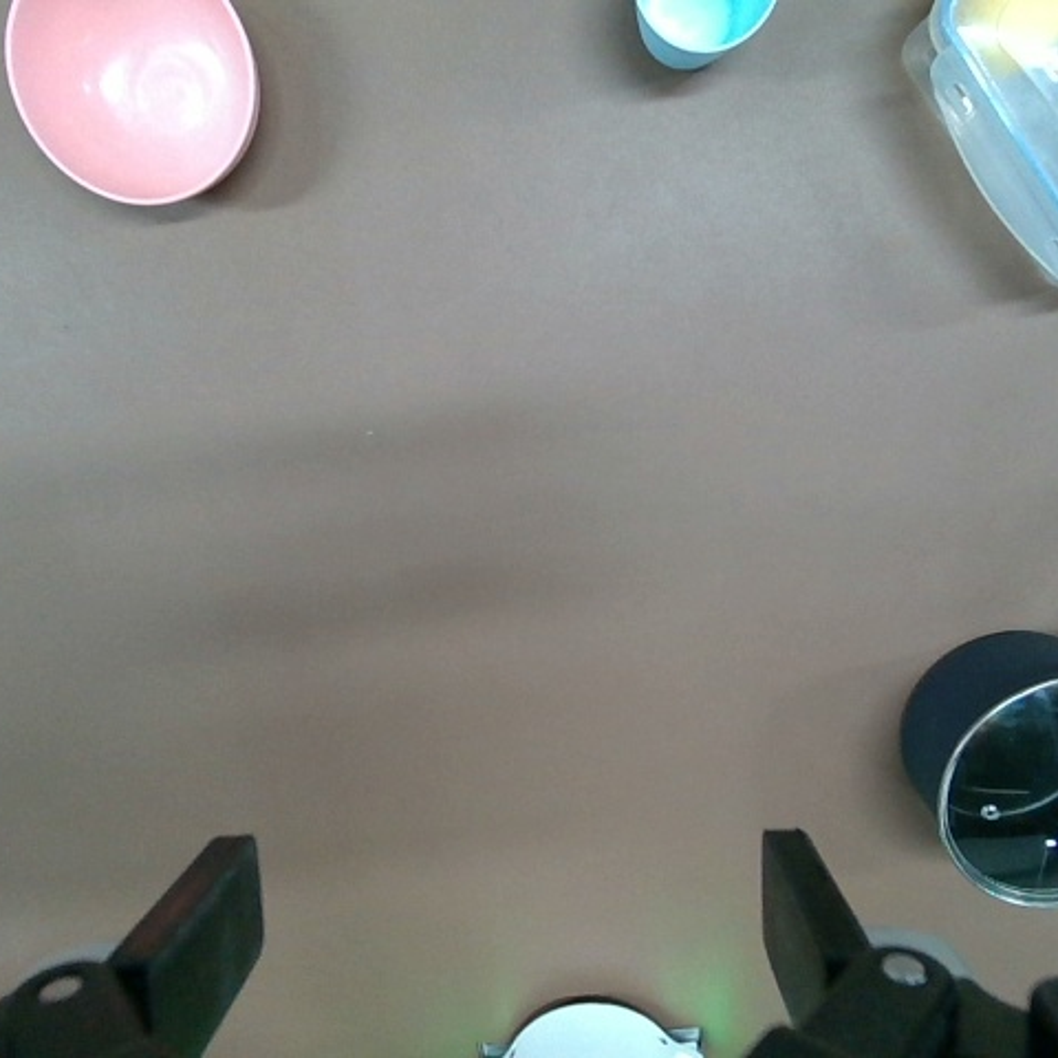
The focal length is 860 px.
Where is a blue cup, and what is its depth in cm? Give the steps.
Location: (686, 34)
Opposite edges: (642, 35), (750, 35)
Size in pixels = 750 - 642 = 108 px
Real size ~ 5.9 cm
Depth = focal length * real size / size in pixels = 860 * 5.9 / 108 = 47.0 cm
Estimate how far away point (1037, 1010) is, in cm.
9.8
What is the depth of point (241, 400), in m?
0.57
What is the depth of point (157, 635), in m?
0.62
